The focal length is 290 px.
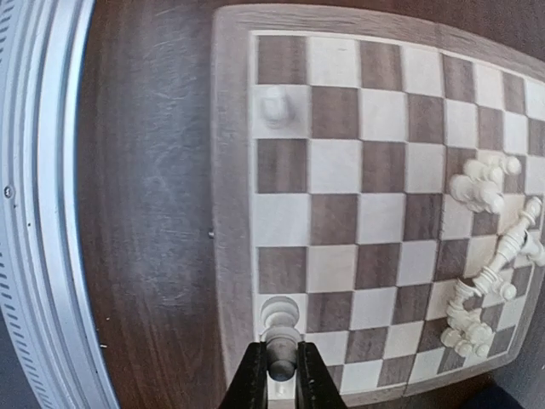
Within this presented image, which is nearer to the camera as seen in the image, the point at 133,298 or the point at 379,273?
the point at 379,273

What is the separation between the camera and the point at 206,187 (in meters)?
0.18

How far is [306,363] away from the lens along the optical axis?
0.250 feet

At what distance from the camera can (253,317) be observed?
0.564 ft

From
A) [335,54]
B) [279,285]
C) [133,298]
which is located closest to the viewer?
[335,54]

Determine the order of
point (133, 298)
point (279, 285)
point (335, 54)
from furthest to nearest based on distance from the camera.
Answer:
point (133, 298)
point (279, 285)
point (335, 54)

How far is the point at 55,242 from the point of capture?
0.601ft

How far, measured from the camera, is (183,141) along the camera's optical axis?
17.8 centimetres

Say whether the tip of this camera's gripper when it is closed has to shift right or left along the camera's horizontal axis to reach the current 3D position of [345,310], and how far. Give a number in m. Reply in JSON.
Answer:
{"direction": "right", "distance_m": 0.042}

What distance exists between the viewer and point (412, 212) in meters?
0.17

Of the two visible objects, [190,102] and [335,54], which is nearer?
[335,54]

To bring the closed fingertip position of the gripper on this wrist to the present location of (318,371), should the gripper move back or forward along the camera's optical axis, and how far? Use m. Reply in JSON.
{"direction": "back", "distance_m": 0.021}

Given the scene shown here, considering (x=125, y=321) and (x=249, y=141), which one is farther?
(x=125, y=321)

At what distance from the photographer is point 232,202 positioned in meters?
0.16

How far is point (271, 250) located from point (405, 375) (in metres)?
0.15

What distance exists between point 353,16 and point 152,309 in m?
0.24

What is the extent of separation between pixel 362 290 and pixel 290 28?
0.540 feet

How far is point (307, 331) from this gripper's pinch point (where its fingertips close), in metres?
0.09

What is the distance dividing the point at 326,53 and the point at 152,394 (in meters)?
0.30

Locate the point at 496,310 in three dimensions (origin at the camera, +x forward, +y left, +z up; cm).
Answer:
(18.3, -18.6, -9.1)

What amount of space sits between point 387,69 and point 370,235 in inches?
3.95

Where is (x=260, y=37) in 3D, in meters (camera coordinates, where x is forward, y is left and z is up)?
(0.146, 0.009, 0.094)

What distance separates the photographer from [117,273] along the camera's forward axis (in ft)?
0.62

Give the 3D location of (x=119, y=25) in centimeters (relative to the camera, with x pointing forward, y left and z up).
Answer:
(16.2, 11.5, 12.9)

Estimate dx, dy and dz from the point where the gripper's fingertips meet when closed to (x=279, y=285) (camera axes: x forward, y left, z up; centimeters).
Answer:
(7.7, 0.0, 0.4)

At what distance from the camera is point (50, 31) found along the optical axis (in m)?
0.16

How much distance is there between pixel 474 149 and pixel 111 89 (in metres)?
0.25
